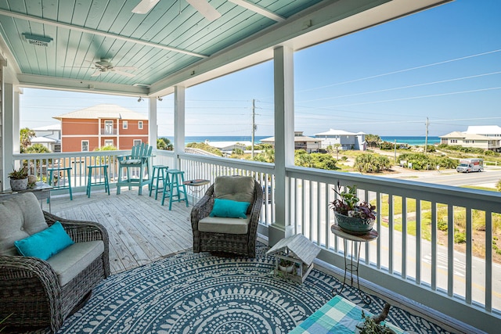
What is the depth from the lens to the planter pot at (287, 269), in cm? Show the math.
Edges: (279, 269), (294, 268)
True span across the line of sight: about 14.9 cm
Apparent span = sqrt((294 - 279)^2 + (269 - 268)^2) = 15 px
Focal length: about 260 px
Distance = focal length * true span / apparent span = 260 * 14.9 / 15 = 258.3 cm
